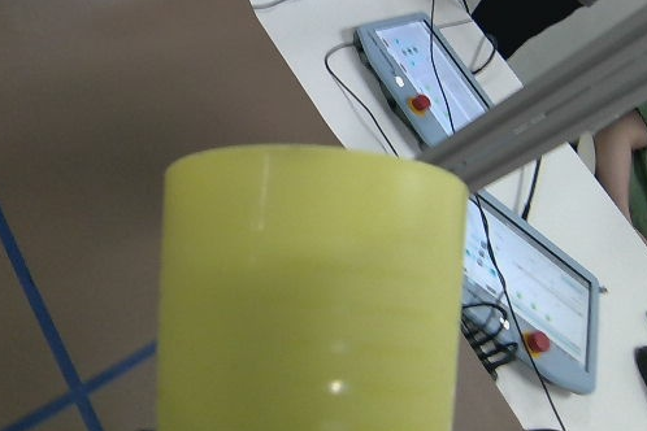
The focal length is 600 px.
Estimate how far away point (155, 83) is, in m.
0.64
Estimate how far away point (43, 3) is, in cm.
62.8
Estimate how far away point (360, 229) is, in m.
0.10
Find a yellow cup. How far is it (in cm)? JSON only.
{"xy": [313, 258], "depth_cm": 10.2}
